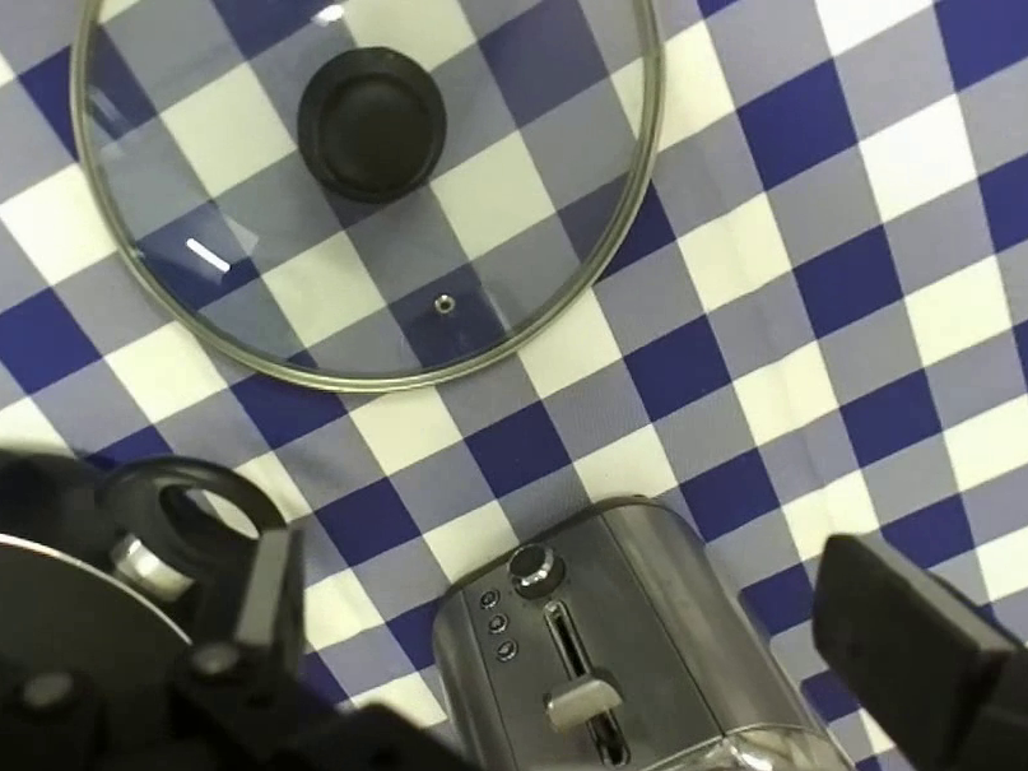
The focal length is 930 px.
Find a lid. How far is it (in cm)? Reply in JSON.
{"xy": [364, 157], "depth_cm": 37.2}
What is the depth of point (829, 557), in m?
0.157
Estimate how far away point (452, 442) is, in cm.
48.9
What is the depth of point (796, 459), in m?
0.502
